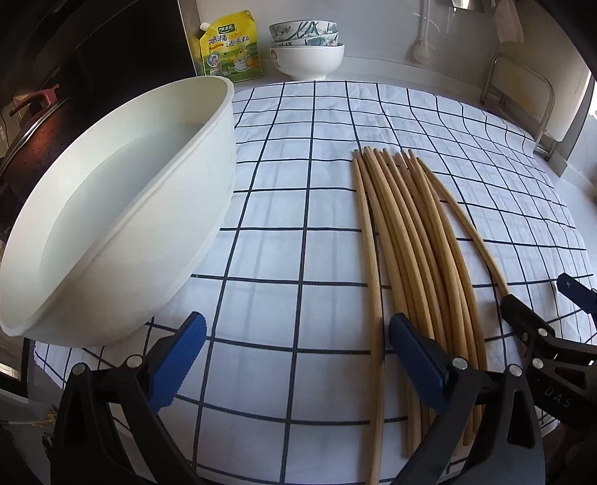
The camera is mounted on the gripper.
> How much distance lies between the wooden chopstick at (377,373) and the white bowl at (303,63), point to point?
41.6 cm
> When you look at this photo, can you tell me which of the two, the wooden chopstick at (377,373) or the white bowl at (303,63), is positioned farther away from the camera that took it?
the white bowl
